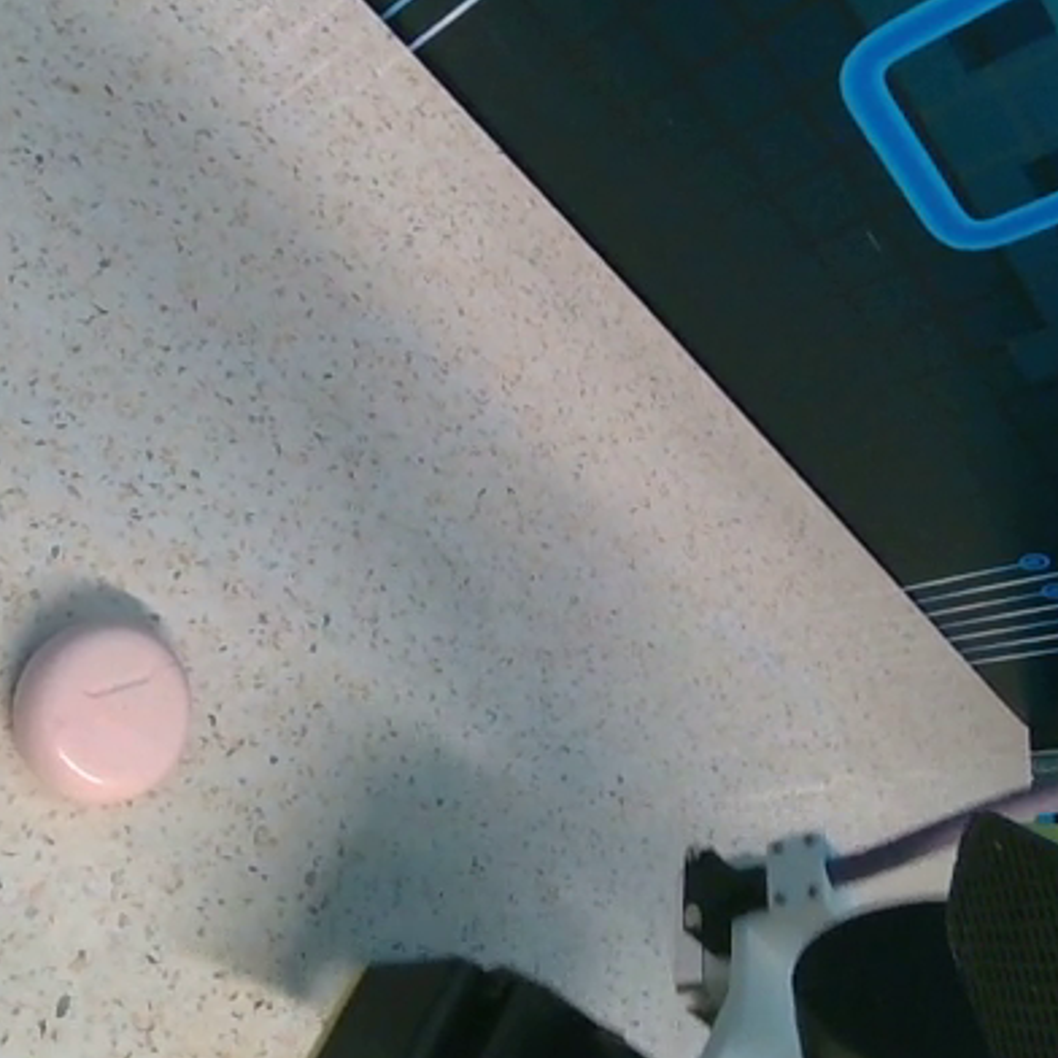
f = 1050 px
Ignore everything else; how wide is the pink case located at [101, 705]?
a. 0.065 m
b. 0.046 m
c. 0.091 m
b
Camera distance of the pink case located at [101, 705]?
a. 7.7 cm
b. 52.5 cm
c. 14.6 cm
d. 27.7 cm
d
